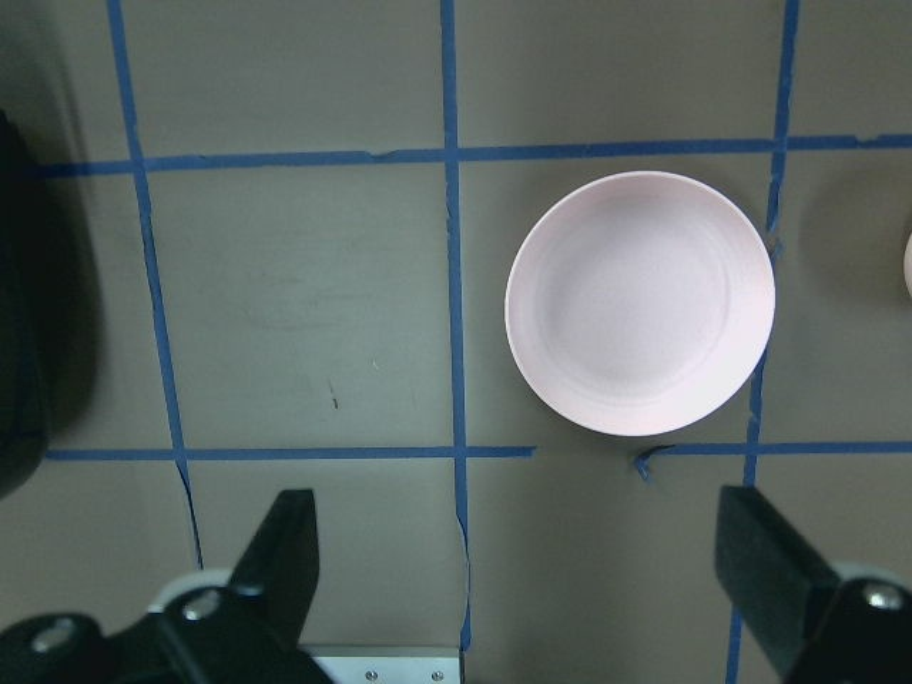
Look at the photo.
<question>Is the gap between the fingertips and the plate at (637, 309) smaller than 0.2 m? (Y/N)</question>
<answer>N</answer>
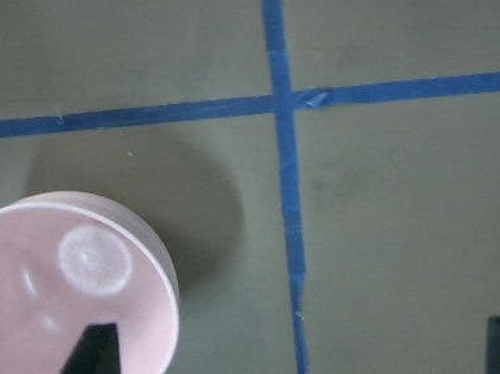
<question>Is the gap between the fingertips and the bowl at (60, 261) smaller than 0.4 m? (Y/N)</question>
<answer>Y</answer>
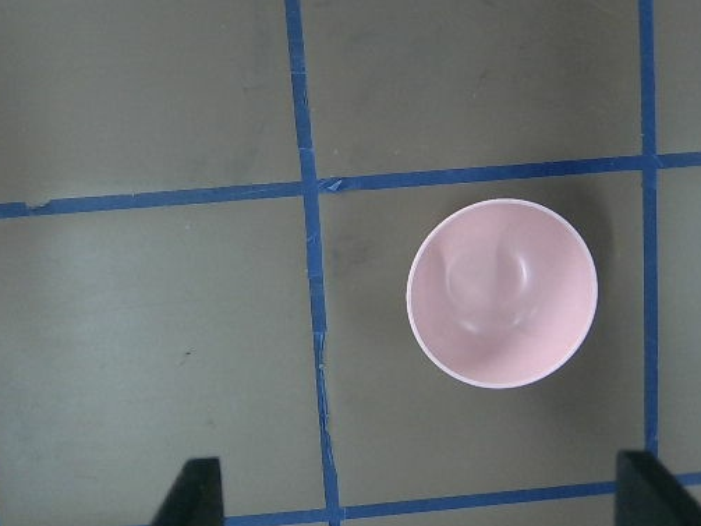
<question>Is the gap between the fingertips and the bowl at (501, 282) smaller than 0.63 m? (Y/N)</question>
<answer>Y</answer>
